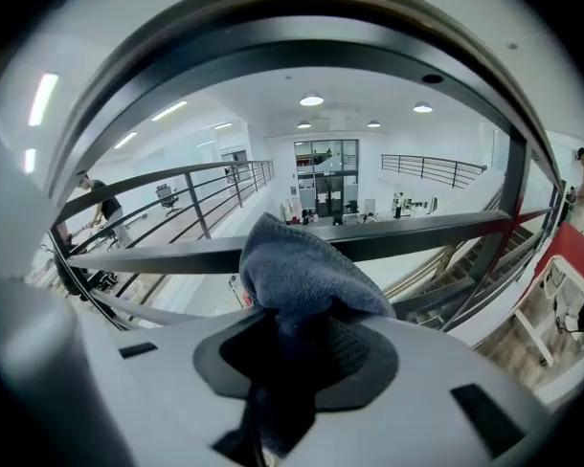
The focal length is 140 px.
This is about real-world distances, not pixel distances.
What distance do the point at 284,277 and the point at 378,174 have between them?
32.008 ft

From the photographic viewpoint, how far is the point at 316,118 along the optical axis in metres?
5.45

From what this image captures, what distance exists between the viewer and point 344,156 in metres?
7.74

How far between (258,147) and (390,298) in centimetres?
665.4

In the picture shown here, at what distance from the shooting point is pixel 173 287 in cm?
103.7

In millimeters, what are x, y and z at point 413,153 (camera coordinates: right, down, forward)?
(5399, -3597, 4857)

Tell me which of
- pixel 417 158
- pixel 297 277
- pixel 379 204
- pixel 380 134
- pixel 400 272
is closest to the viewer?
pixel 297 277

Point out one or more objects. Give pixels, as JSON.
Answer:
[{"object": "blue-grey cloth", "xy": [303, 271]}]

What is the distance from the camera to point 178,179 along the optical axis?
450.7 cm

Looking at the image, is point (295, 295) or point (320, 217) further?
point (320, 217)

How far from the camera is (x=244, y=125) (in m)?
3.97

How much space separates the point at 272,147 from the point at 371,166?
19.148 feet

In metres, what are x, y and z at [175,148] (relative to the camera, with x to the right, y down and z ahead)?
(-4.411, -3.211, 4.182)

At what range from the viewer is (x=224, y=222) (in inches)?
90.16

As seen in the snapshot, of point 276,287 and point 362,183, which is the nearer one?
point 276,287

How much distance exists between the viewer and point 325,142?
7.47 meters

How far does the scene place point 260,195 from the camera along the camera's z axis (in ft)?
12.72

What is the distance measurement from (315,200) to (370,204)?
3.54 m
